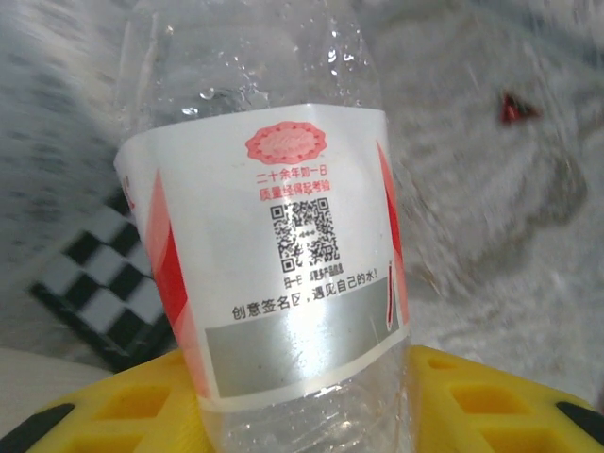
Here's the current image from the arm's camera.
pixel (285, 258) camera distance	6 centimeters.
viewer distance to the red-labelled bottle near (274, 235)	6 centimeters.
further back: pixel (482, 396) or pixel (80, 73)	Pixel (80, 73).
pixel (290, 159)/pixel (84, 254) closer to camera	Pixel (290, 159).
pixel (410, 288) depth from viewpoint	44 centimeters.
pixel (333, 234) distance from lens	7 centimeters.
